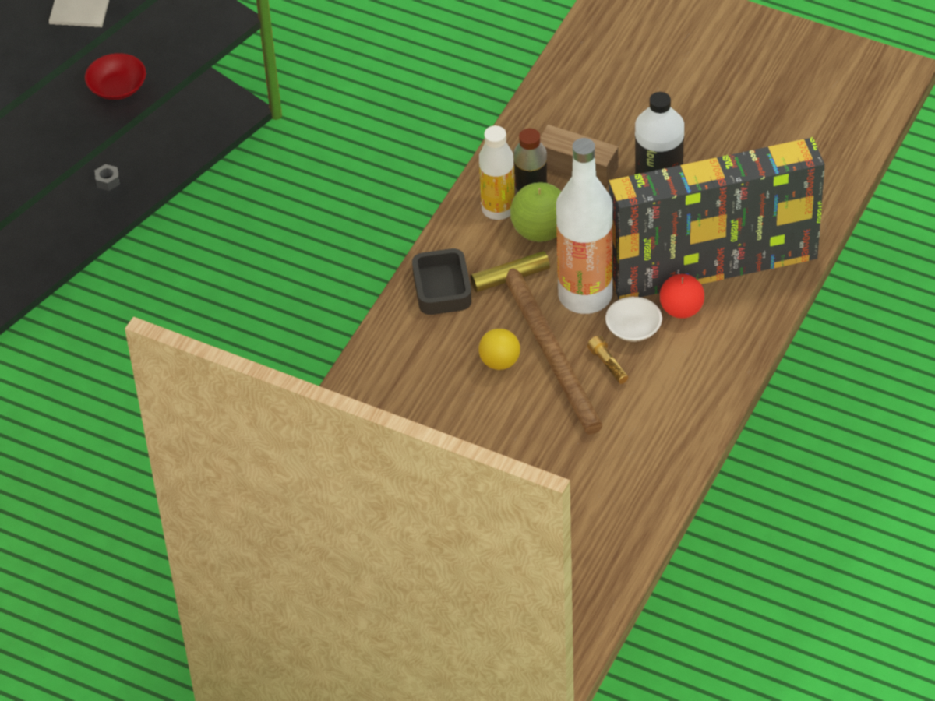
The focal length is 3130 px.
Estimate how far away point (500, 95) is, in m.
5.482
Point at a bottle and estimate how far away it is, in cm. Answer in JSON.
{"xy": [496, 174], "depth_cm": 440.8}
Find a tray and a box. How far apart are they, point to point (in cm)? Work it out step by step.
Tray: at (442, 281), depth ≈ 440.7 cm
Box: at (717, 217), depth ≈ 428.9 cm
Offset in the image plane ≈ 38.7 cm
Depth offset = 440.7 − 428.9 = 11.8 cm
Distance = √(offset in the image plane² + depth offset²) = √(38.7² + 11.8²) = 40.5 cm
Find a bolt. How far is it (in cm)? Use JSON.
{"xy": [607, 358], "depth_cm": 428.7}
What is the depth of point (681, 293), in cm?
431.2
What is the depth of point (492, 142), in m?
4.371
